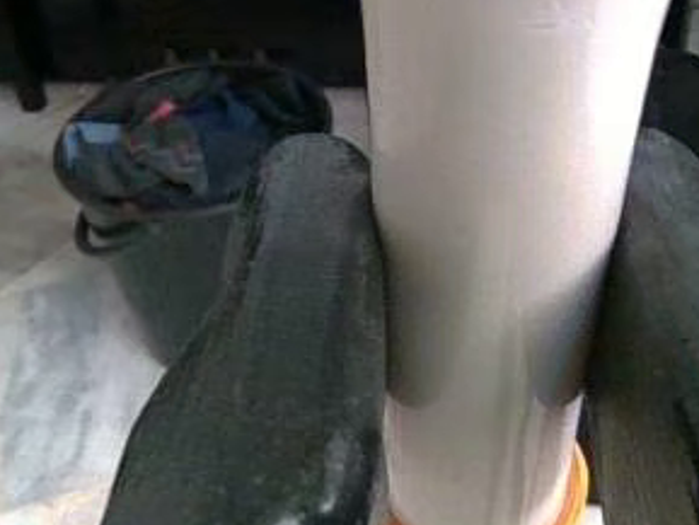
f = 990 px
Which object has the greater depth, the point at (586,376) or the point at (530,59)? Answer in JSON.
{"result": "point at (586,376)"}
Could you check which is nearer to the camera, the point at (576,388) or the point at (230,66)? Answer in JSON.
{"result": "point at (576,388)"}
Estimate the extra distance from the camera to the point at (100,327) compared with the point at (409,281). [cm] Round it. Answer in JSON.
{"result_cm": 113}
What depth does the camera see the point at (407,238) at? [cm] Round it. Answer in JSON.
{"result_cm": 8}
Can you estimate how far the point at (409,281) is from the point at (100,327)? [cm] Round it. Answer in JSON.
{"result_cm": 117}
